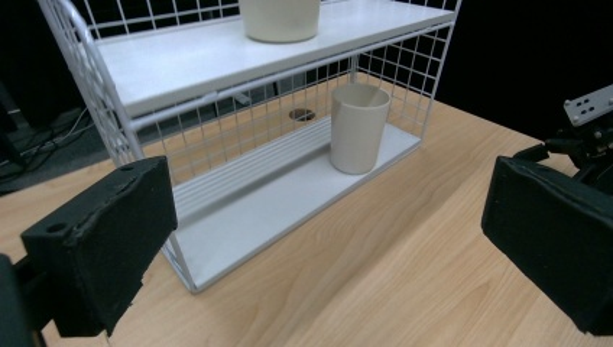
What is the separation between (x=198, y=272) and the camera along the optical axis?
31.2cm

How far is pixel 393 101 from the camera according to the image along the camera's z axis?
0.642 meters

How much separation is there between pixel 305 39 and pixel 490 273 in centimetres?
30.7

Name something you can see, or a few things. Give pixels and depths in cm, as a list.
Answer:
- beige cup [357,129]: 37.9 cm

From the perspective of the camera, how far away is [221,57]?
247 millimetres

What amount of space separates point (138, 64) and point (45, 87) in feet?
6.975

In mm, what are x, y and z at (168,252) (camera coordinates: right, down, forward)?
(-147, 84, 333)

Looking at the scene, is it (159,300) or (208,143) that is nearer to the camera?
(159,300)

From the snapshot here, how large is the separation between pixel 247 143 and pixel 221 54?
262mm

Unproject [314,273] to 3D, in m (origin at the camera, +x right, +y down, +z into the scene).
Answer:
(0.008, 0.105, 0.330)

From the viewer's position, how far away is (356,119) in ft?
1.212

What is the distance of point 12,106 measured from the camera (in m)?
1.851

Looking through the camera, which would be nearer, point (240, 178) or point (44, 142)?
point (240, 178)

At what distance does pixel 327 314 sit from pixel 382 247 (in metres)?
0.103

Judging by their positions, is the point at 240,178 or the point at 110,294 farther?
the point at 240,178

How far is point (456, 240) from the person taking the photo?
36.8 centimetres

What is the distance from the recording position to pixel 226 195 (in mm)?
396

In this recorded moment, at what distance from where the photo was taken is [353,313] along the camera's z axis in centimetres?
30.0
